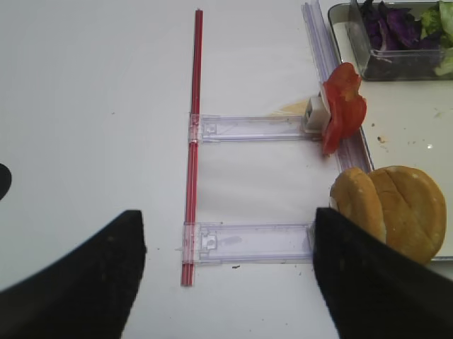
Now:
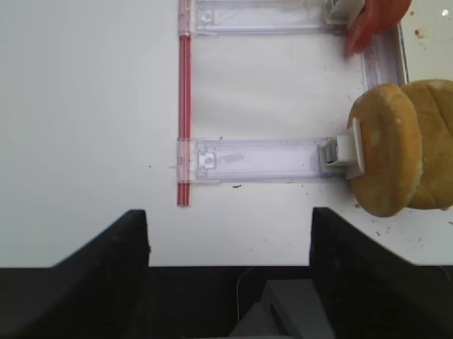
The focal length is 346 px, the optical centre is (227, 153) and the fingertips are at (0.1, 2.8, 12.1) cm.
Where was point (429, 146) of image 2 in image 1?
[395, 218]
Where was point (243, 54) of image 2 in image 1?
[240, 155]
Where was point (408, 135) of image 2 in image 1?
[369, 200]
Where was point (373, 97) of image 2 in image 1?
[342, 178]
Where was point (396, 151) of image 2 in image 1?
[362, 214]
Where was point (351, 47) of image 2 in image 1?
[324, 148]
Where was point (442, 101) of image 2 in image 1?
[397, 181]
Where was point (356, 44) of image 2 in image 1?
[328, 145]
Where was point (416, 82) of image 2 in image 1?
[377, 169]
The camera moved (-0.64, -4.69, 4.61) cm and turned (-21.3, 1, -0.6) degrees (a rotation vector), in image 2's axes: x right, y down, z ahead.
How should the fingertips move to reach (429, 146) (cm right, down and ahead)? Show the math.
Same point in image 1: (395, 218)
Lens distortion: small
Without the rotation = (395, 218) rotated by (21.3, -1, 0.6) degrees = (387, 90)
Shift in y = 90 − 146 = -56 px
Pixels from centre = 90 − 153 = -63 px
Depth = (focal length × move down − pixels from centre × move ahead) / shift = (346 × (-4.69) − (-63) × 4.61) / (-56) = (-1622.74 − (-290.43)) / (-56) = -1332.31 / (-56) = 23.8 cm
Right of the camera = (x − centre x) × depth / focal length = (429 − 227) × 23.8 / 346 = 13.9 cm
Down from the camera = (y − centre y) × depth / focal length = (146 − 153) × 23.8 / 346 = -0.5 cm
From the fingertips = (right, down, depth) − fingertips = (13.9, -0.5, 23.8) − (0.1, 2.8, 12.1) = (13.8, -3.3, 11.7) cm
Would the fingertips close on that exact spot? no
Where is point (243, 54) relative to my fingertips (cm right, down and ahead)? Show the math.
Same point in image 1: (240, 155)
Lens distortion: small
Without the rotation = (240, 155) rotated by (21.3, -1, 0.6) degrees = (235, 21)
Shift in y = 21 − 54 = -33 px
Pixels from centre = 21 − 153 = -132 px
Depth = (focal length × move down − pixels from centre × move ahead) / shift = (346 × (-4.69) − (-132) × 4.61) / (-33) = (-1622.74 − (-608.52)) / (-33) = -1014.22 / (-33) = 30.7 cm
Right of the camera = (x − centre x) × depth / focal length = (243 − 227) × 30.7 / 346 = 1.4 cm
Down from the camera = (y − centre y) × depth / focal length = (54 − 153) × 30.7 / 346 = -8.8 cm
From the fingertips = (right, down, depth) − fingertips = (1.4, -8.8, 30.7) − (0.1, 2.8, 12.1) = (1.3, -11.6, 18.6) cm
Would the fingertips close on that exact spot? no
